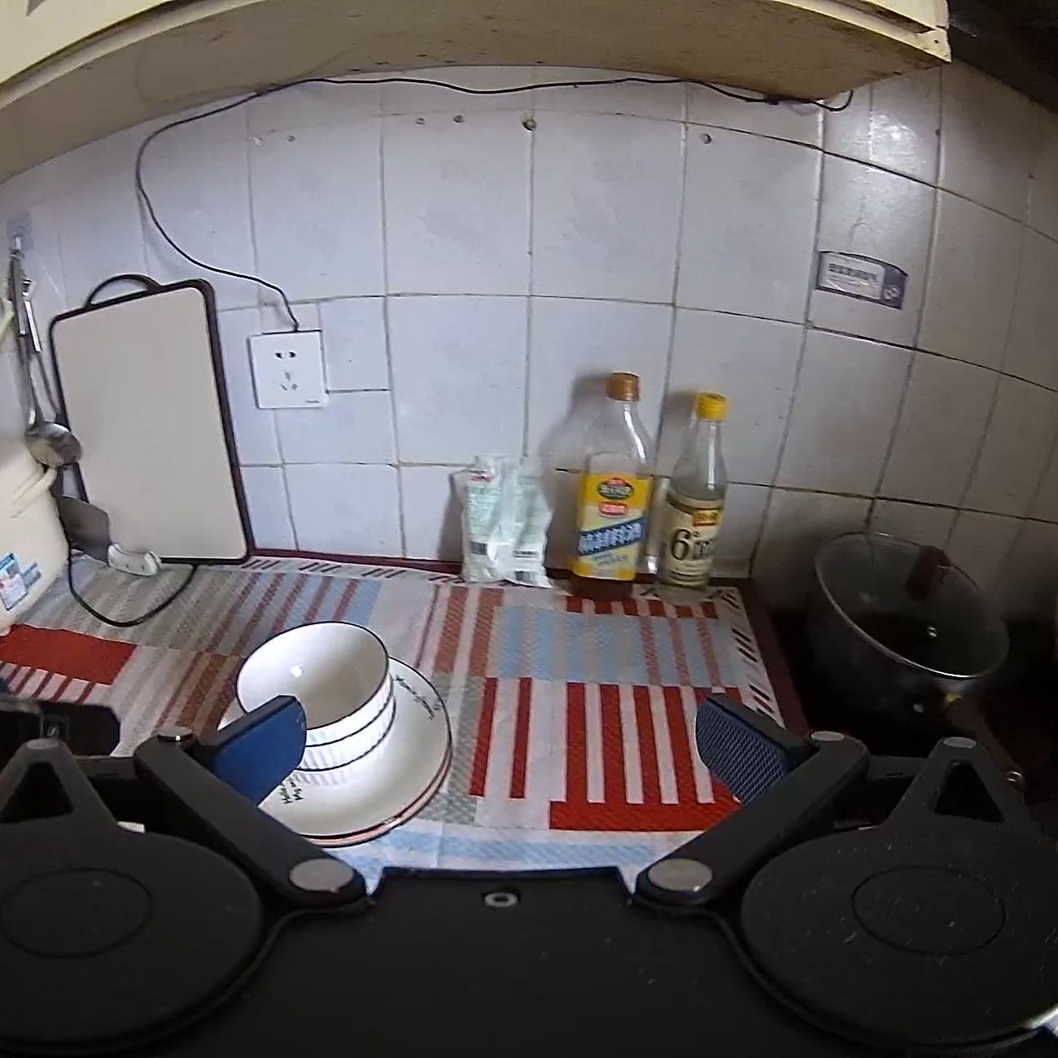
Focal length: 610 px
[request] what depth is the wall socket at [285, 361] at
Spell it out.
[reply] Sixty-two centimetres.
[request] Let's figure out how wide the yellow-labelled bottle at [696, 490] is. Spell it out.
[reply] Six centimetres.
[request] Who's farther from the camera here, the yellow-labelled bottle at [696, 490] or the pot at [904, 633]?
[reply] The yellow-labelled bottle.
